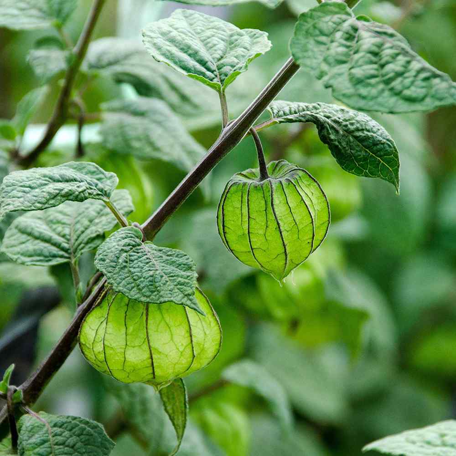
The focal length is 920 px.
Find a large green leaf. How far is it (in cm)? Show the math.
Position in the image: (347, 137)
Edges: (275, 101), (398, 167)
Span in pixels = sqrt((398 - 275)^2 + (167 - 101)^2) = 140 px
Actual span: about 4.1 cm
Depth = focal length * actual span / span in pixels = 920 * 4.1 / 140 = 26.9 cm
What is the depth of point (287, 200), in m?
0.273
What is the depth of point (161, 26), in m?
0.278
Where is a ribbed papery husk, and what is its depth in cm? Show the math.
Position in the image: (148, 338)
Edges: (79, 338), (221, 339)
Span in pixels = sqrt((221 - 79)^2 + (339 - 338)^2) = 142 px
Actual span: about 4.1 cm
Depth = focal length * actual span / span in pixels = 920 * 4.1 / 142 = 26.6 cm
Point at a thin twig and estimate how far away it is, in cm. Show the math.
Position in the image: (12, 419)
Edges: (9, 386), (15, 453)
Span in pixels = sqrt((15 - 9)^2 + (453 - 386)^2) = 67 px
Actual span: about 2.1 cm
Depth = focal length * actual span / span in pixels = 920 * 2.1 / 67 = 28.8 cm
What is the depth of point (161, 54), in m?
0.266
